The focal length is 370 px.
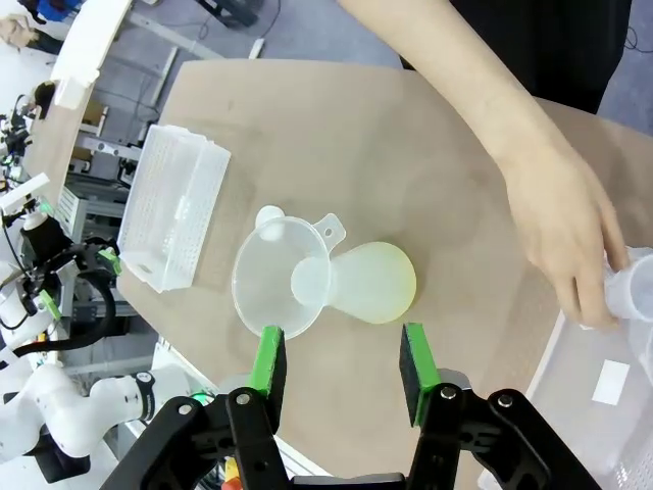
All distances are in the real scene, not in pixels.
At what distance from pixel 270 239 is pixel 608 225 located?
0.919 feet

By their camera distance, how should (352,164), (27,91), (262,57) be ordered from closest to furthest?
1. (352,164)
2. (262,57)
3. (27,91)

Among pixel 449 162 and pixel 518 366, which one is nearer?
pixel 518 366

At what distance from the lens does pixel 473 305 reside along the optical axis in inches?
16.44

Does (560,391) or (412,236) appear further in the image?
(412,236)

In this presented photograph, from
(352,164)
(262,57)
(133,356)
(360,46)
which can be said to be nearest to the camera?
(352,164)

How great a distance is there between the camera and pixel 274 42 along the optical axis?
6.068 feet

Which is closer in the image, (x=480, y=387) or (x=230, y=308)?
(x=480, y=387)

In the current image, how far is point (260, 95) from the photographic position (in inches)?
24.60

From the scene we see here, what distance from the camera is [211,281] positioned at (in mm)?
646

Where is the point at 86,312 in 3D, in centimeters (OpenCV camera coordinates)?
(-120.9, 30.7, 154.9)

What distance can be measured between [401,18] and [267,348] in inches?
11.60

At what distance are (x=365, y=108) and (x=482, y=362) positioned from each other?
0.383 meters

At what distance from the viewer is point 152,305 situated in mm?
741

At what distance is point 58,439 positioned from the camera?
511 millimetres

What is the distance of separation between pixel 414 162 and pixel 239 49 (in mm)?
2007

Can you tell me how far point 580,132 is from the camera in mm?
363

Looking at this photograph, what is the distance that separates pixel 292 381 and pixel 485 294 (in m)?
0.311

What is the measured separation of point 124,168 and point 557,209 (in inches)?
99.52

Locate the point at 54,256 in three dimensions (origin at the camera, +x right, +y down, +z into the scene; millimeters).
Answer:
(-346, 7, 376)

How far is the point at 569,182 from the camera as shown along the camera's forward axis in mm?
225

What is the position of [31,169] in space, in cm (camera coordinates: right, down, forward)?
(-176.3, -48.2, 164.3)

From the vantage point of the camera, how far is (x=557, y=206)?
0.232 m
